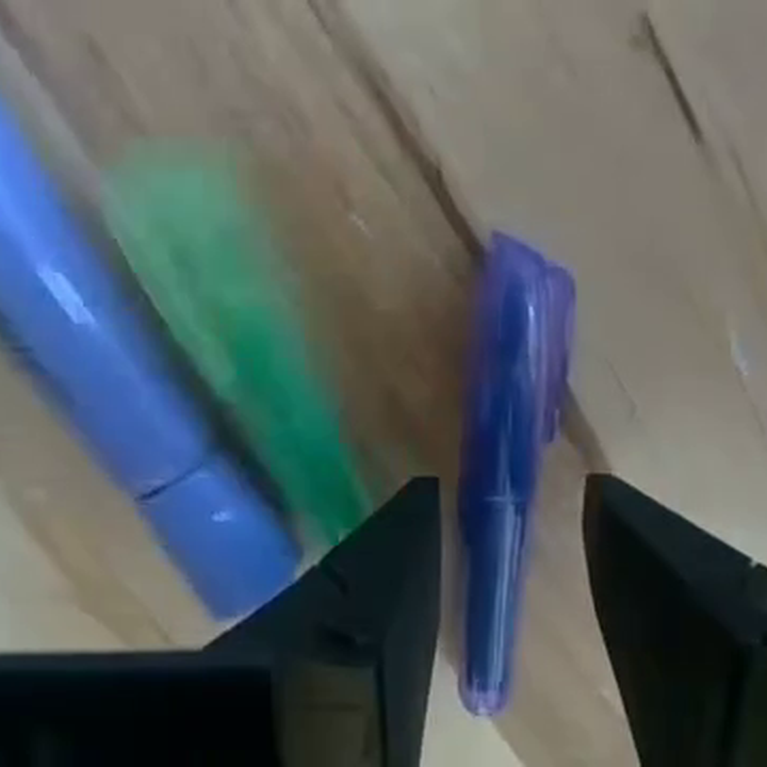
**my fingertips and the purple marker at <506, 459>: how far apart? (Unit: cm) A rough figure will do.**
1

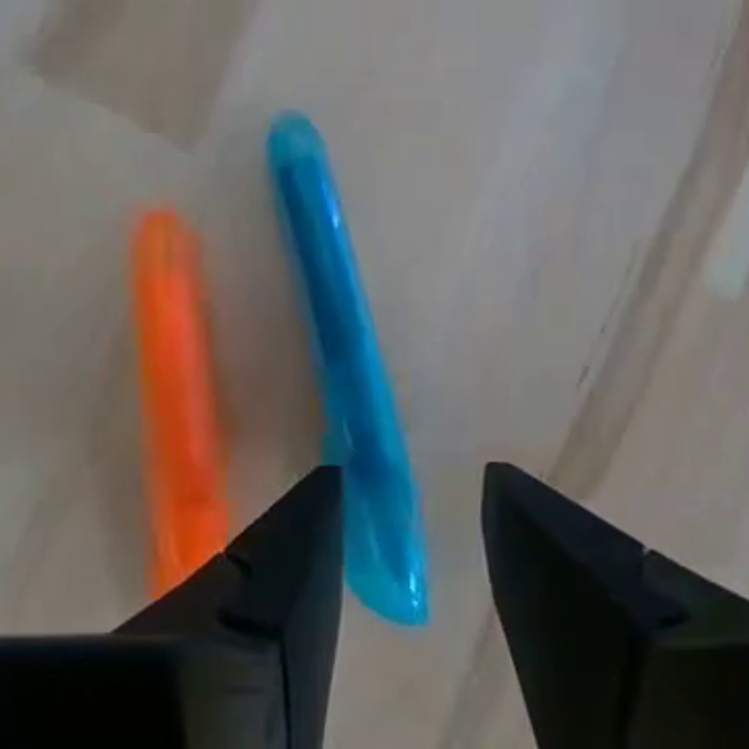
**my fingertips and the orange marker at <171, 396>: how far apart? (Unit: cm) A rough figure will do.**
4

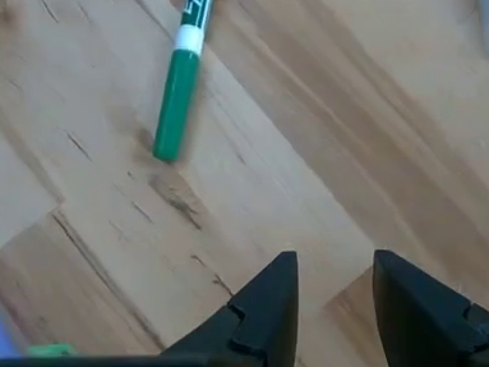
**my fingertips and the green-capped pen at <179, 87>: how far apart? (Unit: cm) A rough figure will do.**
11

